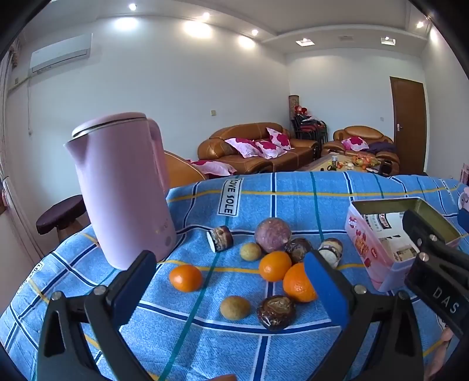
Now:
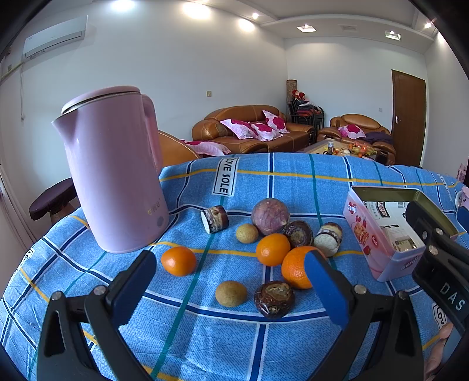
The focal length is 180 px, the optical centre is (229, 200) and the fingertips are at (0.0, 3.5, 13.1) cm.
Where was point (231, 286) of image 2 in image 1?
[234, 300]
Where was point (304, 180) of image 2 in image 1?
[306, 198]
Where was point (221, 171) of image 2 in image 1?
[226, 192]
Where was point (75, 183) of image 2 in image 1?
[86, 203]
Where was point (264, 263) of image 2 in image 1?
[267, 279]
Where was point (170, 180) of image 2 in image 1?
[176, 201]
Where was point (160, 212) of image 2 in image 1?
[168, 232]
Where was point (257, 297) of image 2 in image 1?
[259, 310]
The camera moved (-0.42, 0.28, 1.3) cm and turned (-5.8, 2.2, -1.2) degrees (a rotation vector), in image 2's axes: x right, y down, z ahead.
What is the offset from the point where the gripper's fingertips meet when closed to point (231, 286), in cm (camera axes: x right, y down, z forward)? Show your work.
Match in image 1: (234, 300)
Lens distortion: too large to triangulate
Depth by eye ≈ 14.8 cm
Right of the camera ≈ 0.1 cm
Down from the camera ≈ 7.7 cm
From the fingertips = (right, down, depth) - fingertips = (0.1, 7.7, 14.8) - (0.0, 3.5, 13.1) = (0.1, 4.2, 1.7) cm
Would the fingertips close on that exact spot? no
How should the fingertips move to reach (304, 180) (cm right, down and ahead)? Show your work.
Match in image 1: (306, 198)
Lens distortion: small
Corrected for the turn = (306, 198) rotated by (5.8, -2.2, 1.2) degrees = (299, 181)
Parallax in x = 299 - 304 = -5 px, too small to triangulate
Depth by eye ≈ 28.9 cm
Right of the camera ≈ 12.9 cm
Down from the camera ≈ -3.4 cm
From the fingertips = (right, down, depth) - fingertips = (12.9, -3.4, 28.9) - (0.0, 3.5, 13.1) = (12.9, -6.9, 15.8) cm
Would the fingertips close on that exact spot? no
